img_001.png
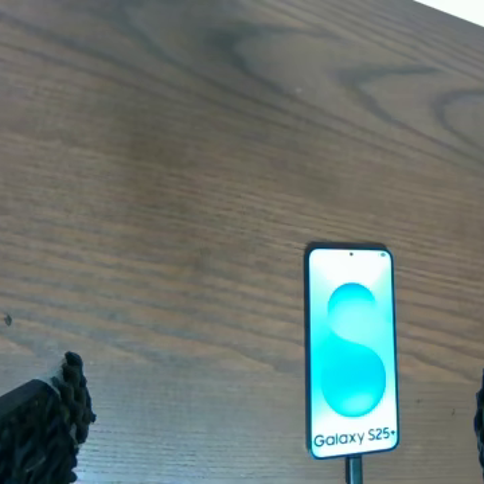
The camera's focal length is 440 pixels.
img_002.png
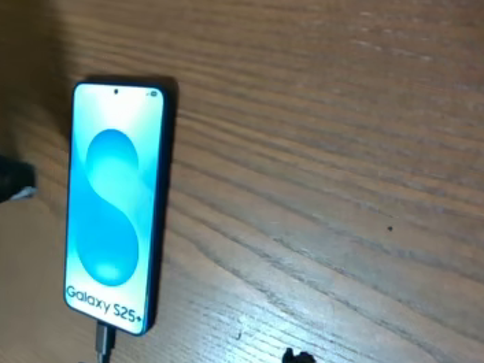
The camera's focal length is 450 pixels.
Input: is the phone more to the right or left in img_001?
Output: right
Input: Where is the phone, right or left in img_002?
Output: left
